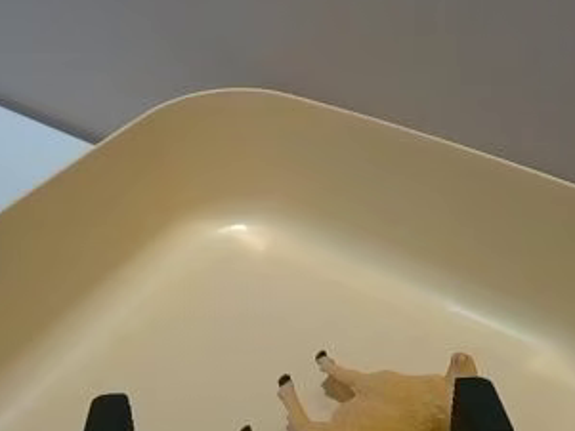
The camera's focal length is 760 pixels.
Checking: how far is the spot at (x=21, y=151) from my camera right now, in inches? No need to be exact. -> ~19 in
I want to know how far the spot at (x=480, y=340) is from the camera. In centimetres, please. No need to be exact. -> ~34 cm
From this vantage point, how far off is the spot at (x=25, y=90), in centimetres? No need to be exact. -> ~50 cm
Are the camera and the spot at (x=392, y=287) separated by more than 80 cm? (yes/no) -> no
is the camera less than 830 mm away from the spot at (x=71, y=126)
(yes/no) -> yes
